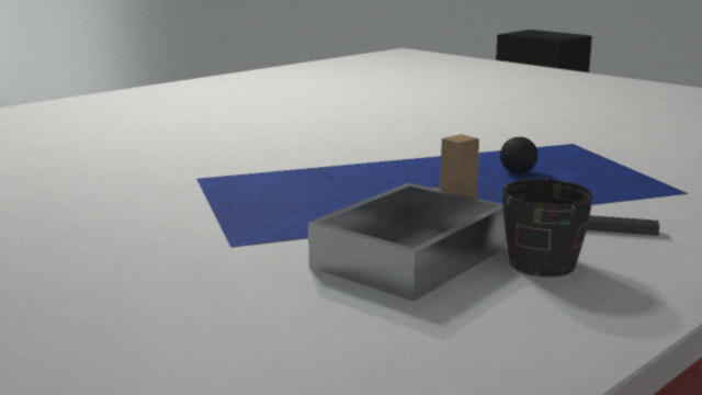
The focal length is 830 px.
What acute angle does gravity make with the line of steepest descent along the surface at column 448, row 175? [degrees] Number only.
0
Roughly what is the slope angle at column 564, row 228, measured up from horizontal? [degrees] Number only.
84
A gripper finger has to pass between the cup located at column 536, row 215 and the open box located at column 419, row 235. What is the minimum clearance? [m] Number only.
0.007
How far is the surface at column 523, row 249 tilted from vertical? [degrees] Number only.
10
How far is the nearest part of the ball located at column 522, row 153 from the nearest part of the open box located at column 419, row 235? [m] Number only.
0.191
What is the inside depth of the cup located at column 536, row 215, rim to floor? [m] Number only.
0.061
